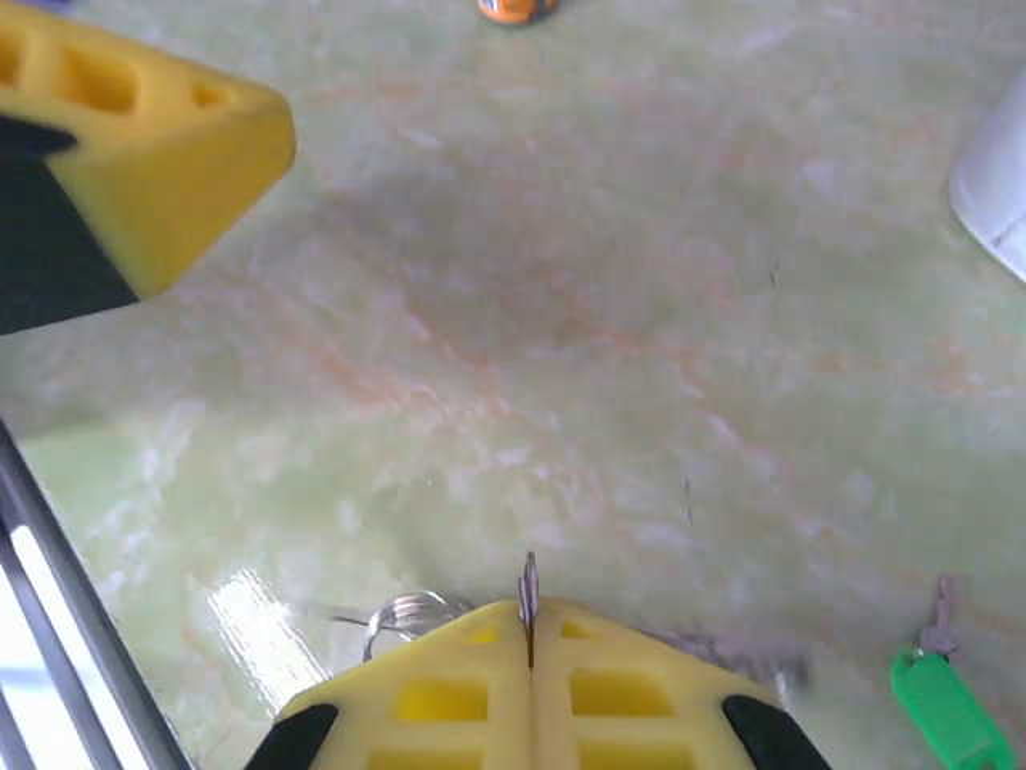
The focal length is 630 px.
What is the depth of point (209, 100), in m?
0.10
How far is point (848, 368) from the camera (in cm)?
27.7
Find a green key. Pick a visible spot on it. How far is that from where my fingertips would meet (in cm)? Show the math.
Where the fingertips would meet: at (529, 630), depth ≈ 9.3 cm
Green key: at (956, 725), depth ≈ 21.9 cm
Ahead = object depth - fingertip depth = 21.9 - 9.3 = 12.6 cm
Right of the fingertips ≈ 15.4 cm
Down from the fingertips ≈ 8.4 cm
Total distance = √(ahead² + right² + down²) = √(12.6² + 15.4² + 8.4²) = 21.6 cm
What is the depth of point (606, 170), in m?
0.34
